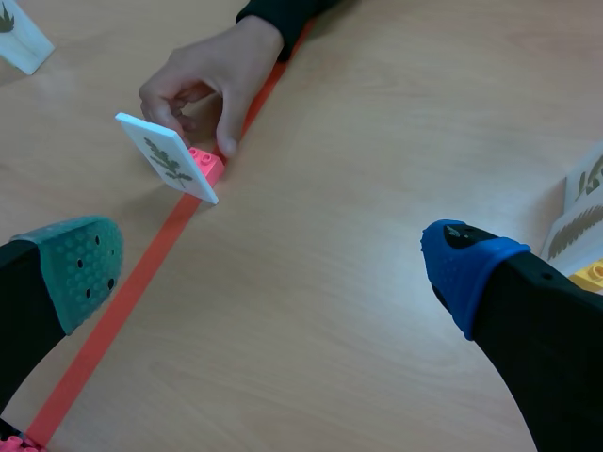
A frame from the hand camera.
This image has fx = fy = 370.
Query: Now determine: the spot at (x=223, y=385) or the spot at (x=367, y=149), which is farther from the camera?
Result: the spot at (x=367, y=149)
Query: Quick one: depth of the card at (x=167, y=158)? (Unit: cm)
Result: 29.3 cm
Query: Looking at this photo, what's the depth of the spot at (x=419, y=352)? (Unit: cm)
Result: 26.6 cm
